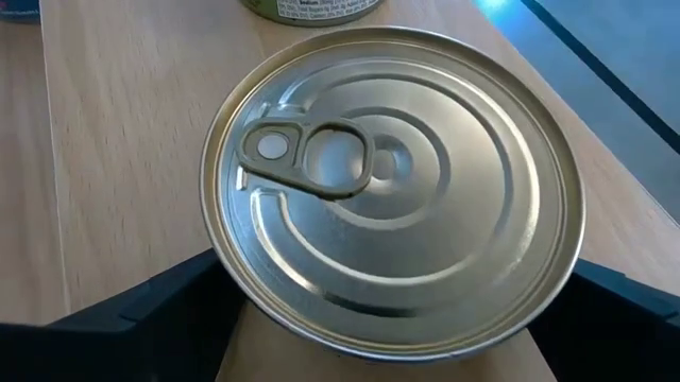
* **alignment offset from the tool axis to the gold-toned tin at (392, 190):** right: 0 cm / up: 3 cm
